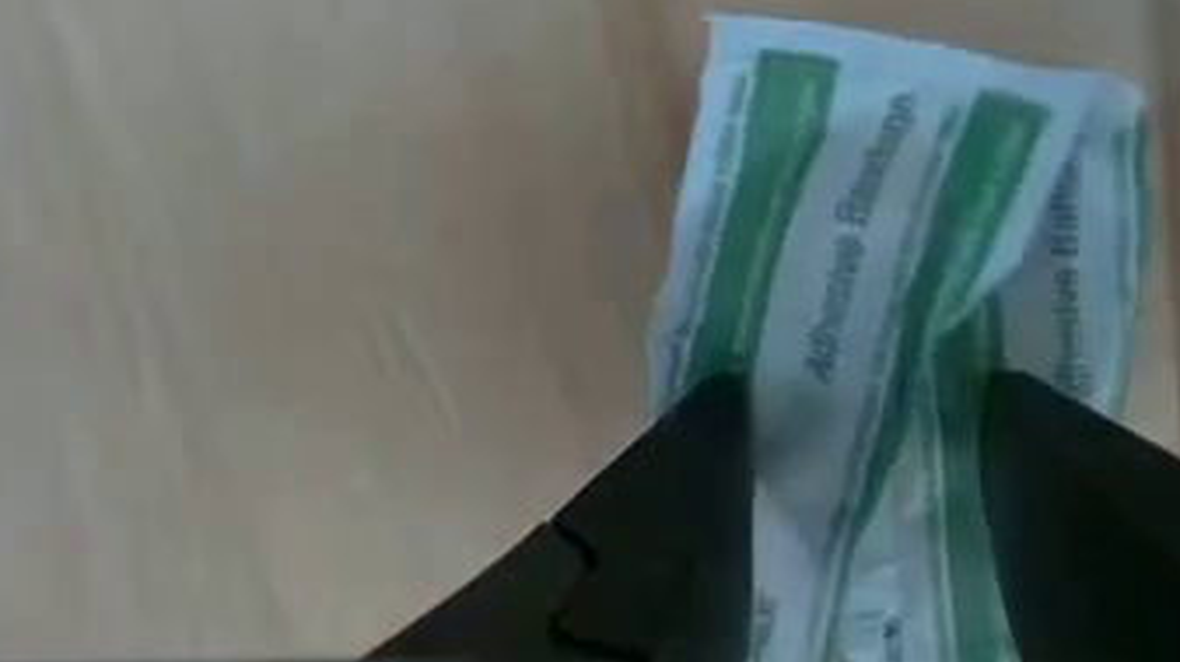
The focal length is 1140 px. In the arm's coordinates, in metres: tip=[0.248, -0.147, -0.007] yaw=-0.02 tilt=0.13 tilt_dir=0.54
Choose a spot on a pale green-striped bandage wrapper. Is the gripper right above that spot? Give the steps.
Pale green-striped bandage wrapper: at (901, 222)
Spot straight below the gripper: (856, 412)
Gap right in the image ≈ 0.003 m
Gap up in the image ≈ 0.020 m
Image right, in the arm's axes = (cos(yaw), sin(yaw)) = (cos(-0.02), sin(-0.02)) = (1.000, -0.020)
Image up, in the arm's axes = (-sin(yaw), cos(yaw)) = (0.020, 1.000)
Move = gap right · image right + gap up · image up = 0.003 · (1.000, -0.020) + 0.020 · (0.020, 1.000) = (0.003, 0.020) m
Goal = tip + move = (0.248, -0.147) + (0.003, 0.020) = (0.251, -0.127) m
Length of the move = √(0.003² + 0.020²) = 0.02022 m
Lined up (within 0.02 m)? 0.02022 ≥ 0.02, so no
